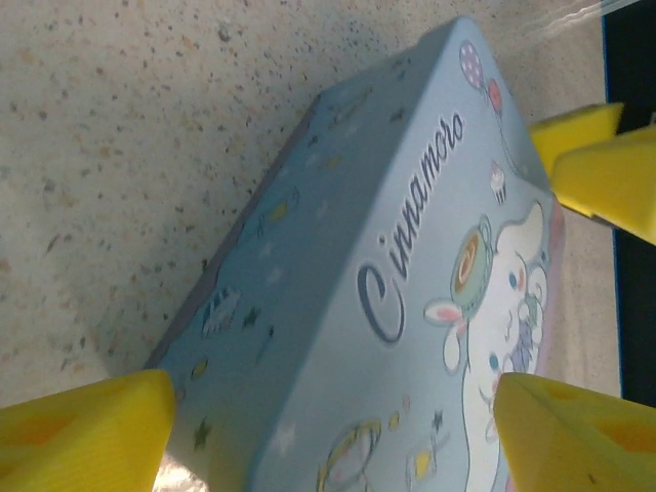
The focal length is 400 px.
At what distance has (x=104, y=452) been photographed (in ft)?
0.220

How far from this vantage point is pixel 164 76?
5.59 inches

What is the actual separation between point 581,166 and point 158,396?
16.1 cm

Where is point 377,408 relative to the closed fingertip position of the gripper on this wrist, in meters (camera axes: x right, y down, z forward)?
(0.011, 0.005, 0.003)

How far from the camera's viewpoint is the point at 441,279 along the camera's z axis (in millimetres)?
119

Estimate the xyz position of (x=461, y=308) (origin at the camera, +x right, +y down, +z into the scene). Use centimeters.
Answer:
(4.3, 2.0, 12.7)

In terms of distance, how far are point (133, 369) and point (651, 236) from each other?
0.181 meters

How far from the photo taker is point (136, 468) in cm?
7.8

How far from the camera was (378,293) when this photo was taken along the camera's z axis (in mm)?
99

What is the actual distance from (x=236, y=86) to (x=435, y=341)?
12.5cm

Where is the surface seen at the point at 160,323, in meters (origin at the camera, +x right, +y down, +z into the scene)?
(-0.057, 0.027, 0.136)

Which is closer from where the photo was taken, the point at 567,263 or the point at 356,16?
the point at 356,16

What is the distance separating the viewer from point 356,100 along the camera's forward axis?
6.09 inches

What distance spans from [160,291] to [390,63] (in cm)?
12.1

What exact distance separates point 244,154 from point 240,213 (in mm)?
25

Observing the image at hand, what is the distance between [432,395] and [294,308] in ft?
0.161

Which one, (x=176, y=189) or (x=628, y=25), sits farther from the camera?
(x=628, y=25)

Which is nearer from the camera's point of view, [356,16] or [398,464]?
[398,464]

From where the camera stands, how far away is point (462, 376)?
0.124 metres

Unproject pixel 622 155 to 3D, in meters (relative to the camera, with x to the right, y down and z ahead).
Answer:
(0.104, -0.032, 0.139)

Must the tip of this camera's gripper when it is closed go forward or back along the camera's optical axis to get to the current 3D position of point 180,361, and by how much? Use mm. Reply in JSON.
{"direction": "forward", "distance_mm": 21}

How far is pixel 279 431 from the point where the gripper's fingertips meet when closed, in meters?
0.020

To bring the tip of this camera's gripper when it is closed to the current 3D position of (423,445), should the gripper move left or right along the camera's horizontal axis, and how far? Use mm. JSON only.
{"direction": "right", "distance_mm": 25}

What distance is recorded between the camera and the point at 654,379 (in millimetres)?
595

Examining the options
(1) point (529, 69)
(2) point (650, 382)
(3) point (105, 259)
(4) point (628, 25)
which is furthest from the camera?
(4) point (628, 25)

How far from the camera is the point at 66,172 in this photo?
0.120 metres

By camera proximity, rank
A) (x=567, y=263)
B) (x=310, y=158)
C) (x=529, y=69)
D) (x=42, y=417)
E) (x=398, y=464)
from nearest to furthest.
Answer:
(x=42, y=417) < (x=398, y=464) < (x=310, y=158) < (x=529, y=69) < (x=567, y=263)
